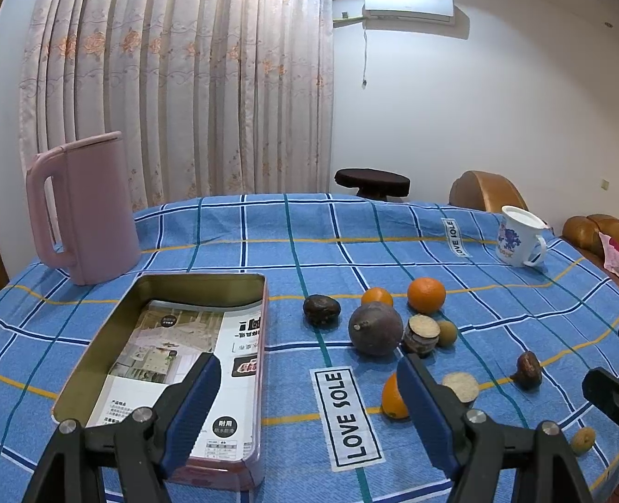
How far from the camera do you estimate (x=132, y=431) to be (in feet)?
0.184

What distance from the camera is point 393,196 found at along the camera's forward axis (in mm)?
2214

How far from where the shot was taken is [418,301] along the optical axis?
0.304 metres

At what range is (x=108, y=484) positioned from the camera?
0.104 meters

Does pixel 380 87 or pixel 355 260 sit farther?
pixel 380 87

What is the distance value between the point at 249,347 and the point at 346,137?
2.653 m

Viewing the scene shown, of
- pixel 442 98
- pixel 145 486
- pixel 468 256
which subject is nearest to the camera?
pixel 145 486

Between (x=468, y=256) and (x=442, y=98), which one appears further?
(x=442, y=98)

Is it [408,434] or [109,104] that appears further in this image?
[109,104]

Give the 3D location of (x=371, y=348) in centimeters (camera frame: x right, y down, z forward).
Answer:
(5.5, 8.4, 23.4)

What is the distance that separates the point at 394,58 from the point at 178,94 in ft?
6.673

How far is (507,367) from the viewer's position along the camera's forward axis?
0.221 metres

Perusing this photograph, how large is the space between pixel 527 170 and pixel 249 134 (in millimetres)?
2417

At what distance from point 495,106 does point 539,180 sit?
0.801 m

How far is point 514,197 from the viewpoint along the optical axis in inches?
48.12

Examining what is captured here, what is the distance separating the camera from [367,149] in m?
2.578

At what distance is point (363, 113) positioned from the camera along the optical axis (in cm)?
244.6

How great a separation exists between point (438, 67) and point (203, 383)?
2840 millimetres

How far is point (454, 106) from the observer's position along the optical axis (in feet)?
6.871

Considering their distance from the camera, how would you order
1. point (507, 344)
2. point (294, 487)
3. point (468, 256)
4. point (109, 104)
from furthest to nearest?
point (109, 104) → point (468, 256) → point (507, 344) → point (294, 487)

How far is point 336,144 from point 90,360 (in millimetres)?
2740

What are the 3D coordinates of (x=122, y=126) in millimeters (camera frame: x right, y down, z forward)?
(-693, -493, 824)

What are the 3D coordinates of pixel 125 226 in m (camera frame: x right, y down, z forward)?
(-0.279, -0.045, 0.366)
